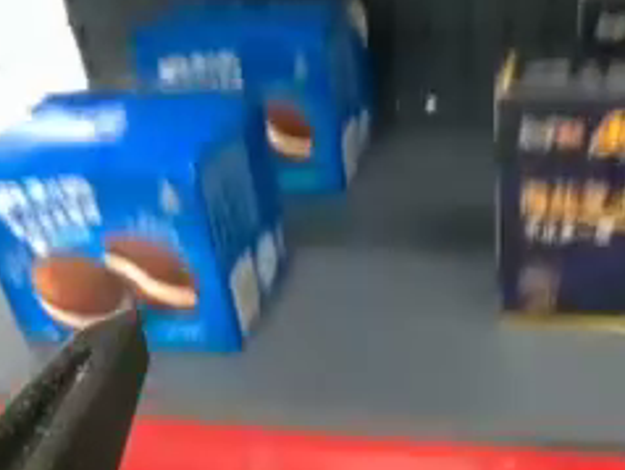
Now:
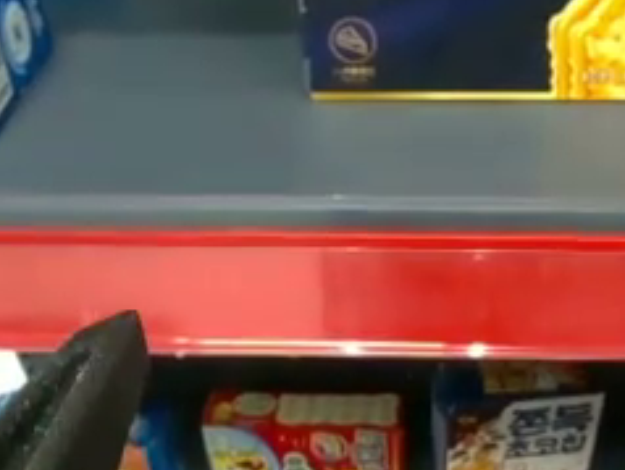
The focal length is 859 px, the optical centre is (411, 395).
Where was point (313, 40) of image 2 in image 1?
[506, 281]
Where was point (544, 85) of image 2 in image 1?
out of view
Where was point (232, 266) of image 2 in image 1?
out of view
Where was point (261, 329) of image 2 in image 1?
out of view
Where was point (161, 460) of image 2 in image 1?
out of view
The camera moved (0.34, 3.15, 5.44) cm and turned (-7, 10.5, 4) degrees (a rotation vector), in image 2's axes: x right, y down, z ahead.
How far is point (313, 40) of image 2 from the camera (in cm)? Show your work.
Same point in image 1: (506, 281)
Lens distortion: small
With the camera's turn undone = (506, 281) rotated by (7, -10.5, -4) degrees = (336, 171)
Shift in y = 171 - 40 = 131 px
Pixels from centre = 171 - 395 = -224 px
Depth = (focal length * move down - pixels from centre * move ahead) / shift = (859 * 3.15 - (-224) * 5.44) / 131 = (2705.85 - (-1218.56)) / 131 = 3924.41 / 131 = 30.0 cm
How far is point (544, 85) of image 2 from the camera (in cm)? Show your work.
Same point in image 1: out of view, so can't triangulate
Estimated depth ≈ 31.1 cm
